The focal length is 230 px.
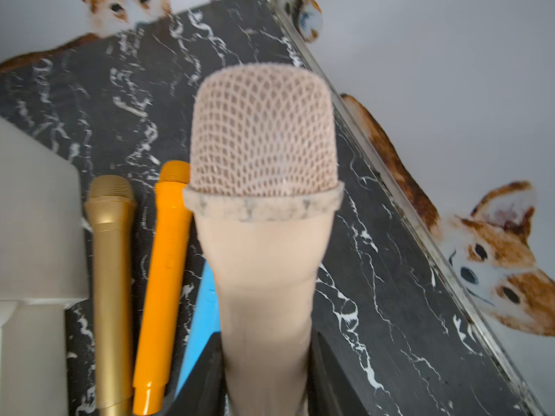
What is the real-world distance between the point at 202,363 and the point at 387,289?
24.1 cm

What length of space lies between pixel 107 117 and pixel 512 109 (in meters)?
0.469

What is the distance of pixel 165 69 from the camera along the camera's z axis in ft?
1.178

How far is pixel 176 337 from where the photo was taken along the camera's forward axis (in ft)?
0.800

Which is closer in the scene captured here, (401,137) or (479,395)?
(479,395)

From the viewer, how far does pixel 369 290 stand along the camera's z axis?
26.3 cm

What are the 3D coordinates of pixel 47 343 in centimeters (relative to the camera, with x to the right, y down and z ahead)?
(-22.5, 12.4, 21.7)

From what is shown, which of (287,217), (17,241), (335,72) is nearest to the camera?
(287,217)

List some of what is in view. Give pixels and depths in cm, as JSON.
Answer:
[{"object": "beige microphone", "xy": [262, 233], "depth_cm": 5.7}, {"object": "gold microphone", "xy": [111, 287], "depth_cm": 22.7}, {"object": "orange microphone", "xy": [160, 287], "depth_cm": 22.8}, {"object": "partly hidden blue microphone", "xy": [202, 317], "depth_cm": 22.1}, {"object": "black marble tabletop", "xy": [359, 287], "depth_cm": 26.3}]

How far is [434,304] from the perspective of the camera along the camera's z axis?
0.856 feet

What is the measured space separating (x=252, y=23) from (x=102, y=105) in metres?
0.267

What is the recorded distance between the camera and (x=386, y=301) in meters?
0.260

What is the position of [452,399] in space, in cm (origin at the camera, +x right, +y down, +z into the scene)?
(17.2, 17.6, 23.4)

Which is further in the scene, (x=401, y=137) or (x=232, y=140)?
(x=401, y=137)

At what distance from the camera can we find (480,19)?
0.212 meters

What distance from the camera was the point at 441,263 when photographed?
0.293m

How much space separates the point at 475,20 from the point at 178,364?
1.349 feet

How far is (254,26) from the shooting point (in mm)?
391
